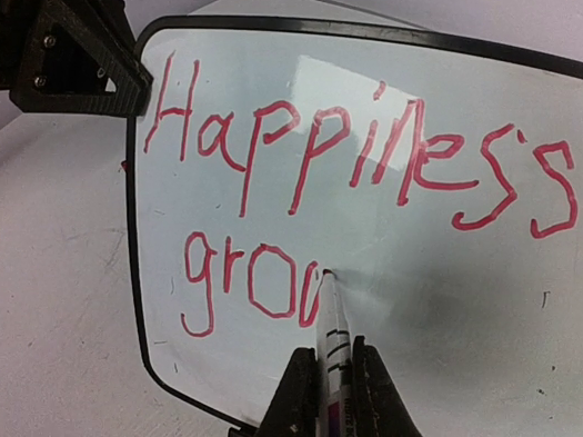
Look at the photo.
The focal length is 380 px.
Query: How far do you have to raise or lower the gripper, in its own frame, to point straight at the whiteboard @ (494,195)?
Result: It's 2.6 cm up.
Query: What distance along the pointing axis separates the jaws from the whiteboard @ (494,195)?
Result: Approximately 4.4 cm.
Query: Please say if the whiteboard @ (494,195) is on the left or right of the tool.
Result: That's right.
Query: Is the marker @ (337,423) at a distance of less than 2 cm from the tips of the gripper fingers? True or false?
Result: false
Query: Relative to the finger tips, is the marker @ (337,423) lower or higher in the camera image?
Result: The marker @ (337,423) is lower in the camera image.
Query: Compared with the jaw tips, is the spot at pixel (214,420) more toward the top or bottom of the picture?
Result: The spot at pixel (214,420) is nearer the bottom of the picture than the jaw tips.
